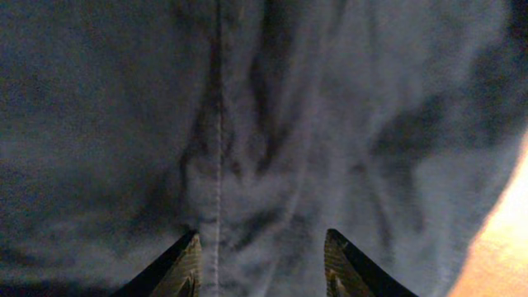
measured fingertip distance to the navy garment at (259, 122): 2 inches
